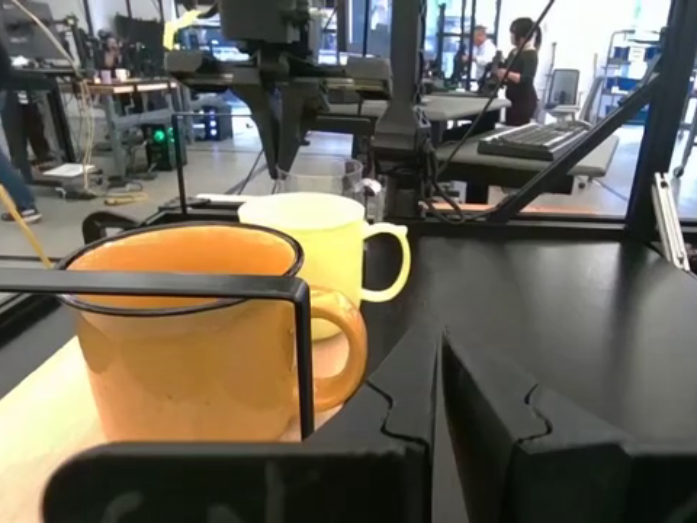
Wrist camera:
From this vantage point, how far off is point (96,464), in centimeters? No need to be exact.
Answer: about 4 centimeters
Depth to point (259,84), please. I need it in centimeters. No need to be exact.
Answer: about 39 centimeters
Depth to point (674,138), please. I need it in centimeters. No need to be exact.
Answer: about 62 centimeters
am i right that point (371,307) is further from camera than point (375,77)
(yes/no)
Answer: yes
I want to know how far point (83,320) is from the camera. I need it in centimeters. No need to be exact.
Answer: about 21 centimeters
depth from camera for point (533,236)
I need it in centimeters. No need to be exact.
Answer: about 69 centimeters
